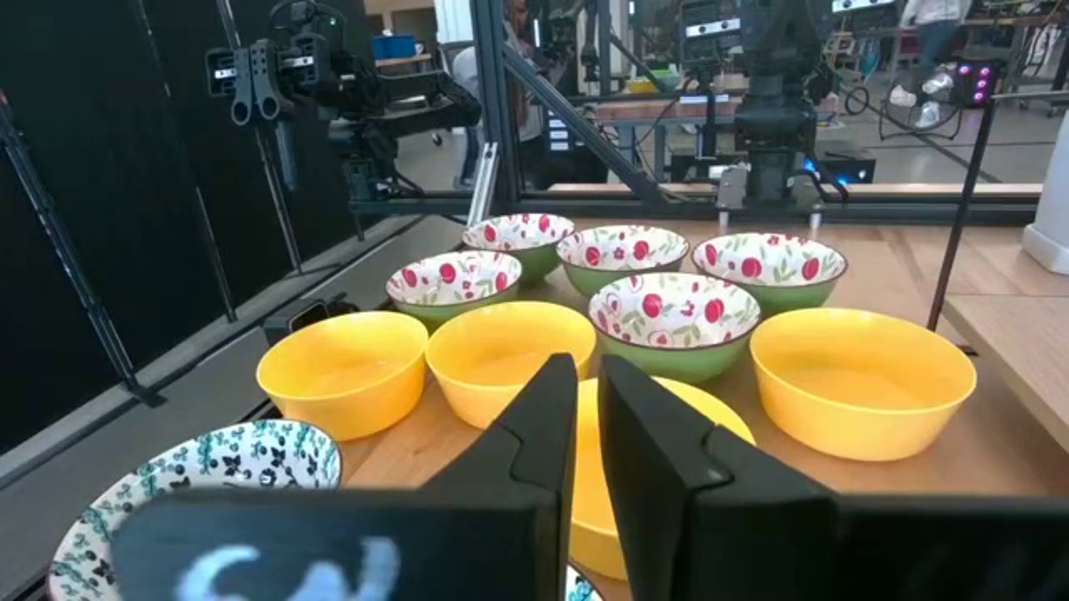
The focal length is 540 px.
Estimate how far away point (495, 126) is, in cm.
75.8
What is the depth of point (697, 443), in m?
0.069
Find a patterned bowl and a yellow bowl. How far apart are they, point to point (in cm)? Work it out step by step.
Patterned bowl: at (677, 319), depth ≈ 43.1 cm
Yellow bowl: at (866, 381), depth ≈ 36.7 cm
Offset across the image ≈ 12.1 cm
Depth offset = 43.1 − 36.7 = 6.4 cm
Straight-line distance = √(offset across the image² + depth offset²) = √(12.1² + 6.4²) = 13.7 cm
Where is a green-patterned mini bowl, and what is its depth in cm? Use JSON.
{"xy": [789, 267], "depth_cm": 48.5}
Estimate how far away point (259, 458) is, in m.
0.318
